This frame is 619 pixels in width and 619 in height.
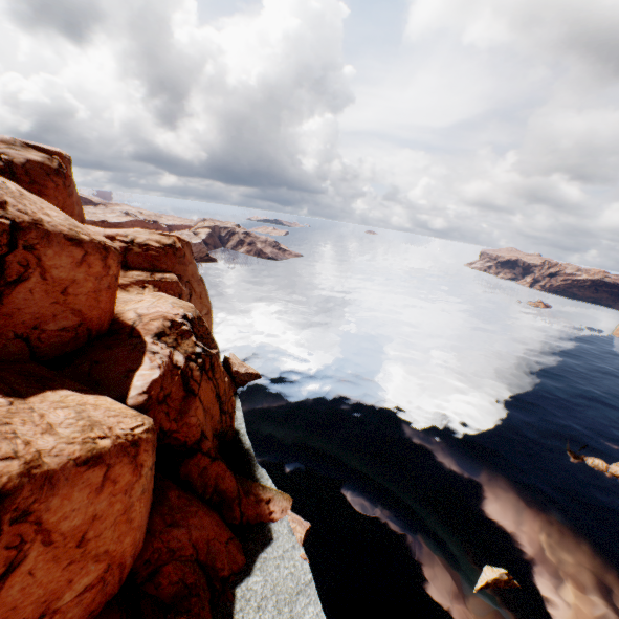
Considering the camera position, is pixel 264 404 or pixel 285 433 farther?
pixel 264 404

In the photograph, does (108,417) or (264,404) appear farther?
(264,404)

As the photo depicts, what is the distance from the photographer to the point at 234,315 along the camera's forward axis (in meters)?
76.2

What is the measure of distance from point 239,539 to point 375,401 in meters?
29.6

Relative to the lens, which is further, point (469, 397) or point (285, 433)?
point (469, 397)

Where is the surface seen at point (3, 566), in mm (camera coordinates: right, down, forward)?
(-12269, 10337, 13184)

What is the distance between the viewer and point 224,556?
2310 cm

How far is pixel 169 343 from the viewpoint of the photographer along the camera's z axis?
1121 inches

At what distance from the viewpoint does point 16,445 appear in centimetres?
1430

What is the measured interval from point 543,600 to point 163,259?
52385 millimetres

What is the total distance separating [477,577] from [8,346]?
39409mm

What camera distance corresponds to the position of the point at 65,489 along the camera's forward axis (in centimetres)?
1507

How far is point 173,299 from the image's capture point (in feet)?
113

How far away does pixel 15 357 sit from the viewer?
22.2 m

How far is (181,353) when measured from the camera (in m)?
28.6

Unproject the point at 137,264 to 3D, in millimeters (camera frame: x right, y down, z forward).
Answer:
(-22200, -5670, 43424)

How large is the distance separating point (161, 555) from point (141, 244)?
3617cm

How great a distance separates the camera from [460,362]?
227ft

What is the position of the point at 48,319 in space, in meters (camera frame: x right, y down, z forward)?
(-18.19, 0.81, 23.33)

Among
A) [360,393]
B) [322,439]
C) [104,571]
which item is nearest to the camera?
[104,571]

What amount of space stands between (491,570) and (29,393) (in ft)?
119

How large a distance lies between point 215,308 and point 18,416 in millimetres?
64171

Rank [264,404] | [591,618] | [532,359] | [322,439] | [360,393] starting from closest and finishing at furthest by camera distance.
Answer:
[591,618] → [322,439] → [264,404] → [360,393] → [532,359]
